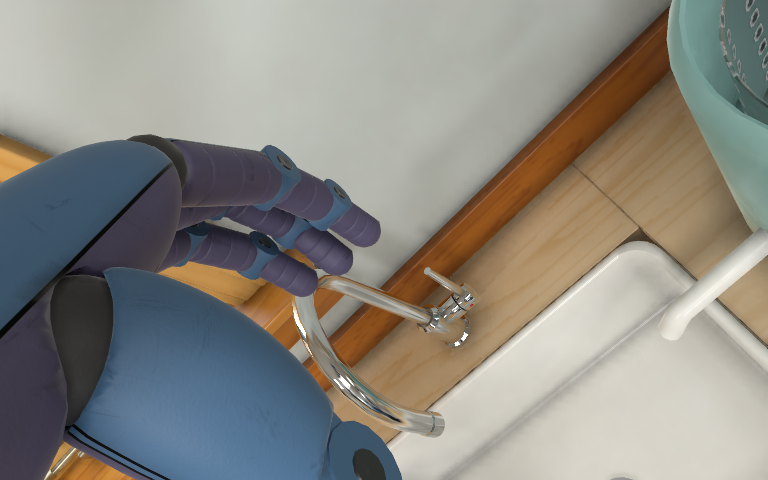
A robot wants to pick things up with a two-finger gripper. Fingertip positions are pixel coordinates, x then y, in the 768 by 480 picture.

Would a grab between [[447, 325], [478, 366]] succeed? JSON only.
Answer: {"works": false, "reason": "finger_hits_object"}

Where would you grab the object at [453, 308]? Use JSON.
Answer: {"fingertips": [[408, 307], [448, 273]]}

